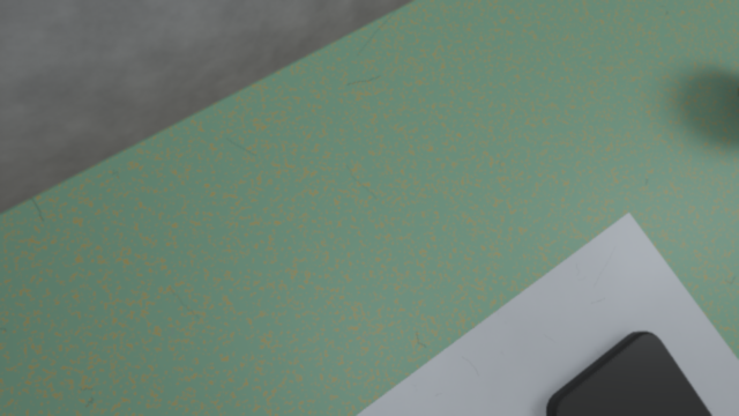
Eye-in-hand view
Prompt: For the spot at pixel <677, 401> and the spot at pixel <631, 147>, whose distance to the camera is larger?
A) the spot at pixel <677, 401>
B) the spot at pixel <631, 147>
Response: B) the spot at pixel <631, 147>

Prompt: I need to know: is the spot at pixel <9, 191> nearer the camera than the spot at pixel <295, 53> is?
A) No
B) Yes
Response: B) Yes

Prompt: Distance of the spot at pixel <94, 103> from the lens?
A) 150.0 centimetres
B) 50.5 centimetres
C) 87.1 centimetres
D) 29.3 centimetres
Response: B) 50.5 centimetres

Prompt: Is the spot at pixel <136, 153> less than 12 centimetres out from the lens?
A) No
B) Yes
Response: A) No

Prompt: How much is the distance from the spot at pixel <631, 147> to the spot at pixel <677, 401>?
A) 13.8 centimetres
B) 30.3 centimetres
C) 66.6 centimetres
D) 6.3 centimetres
Response: A) 13.8 centimetres

Prompt: Please tell me the depth of the spot at pixel <286, 338> as seen from the camera.
A) 56.9 centimetres
B) 20.5 centimetres
C) 12.3 centimetres
D) 34.1 centimetres
Response: B) 20.5 centimetres

Prompt: Estimate the true distance between the spot at pixel <94, 103> and the spot at pixel <136, 153>.
A) 107.9 centimetres
B) 62.5 centimetres
C) 186.2 centimetres
D) 36.2 centimetres
Response: D) 36.2 centimetres

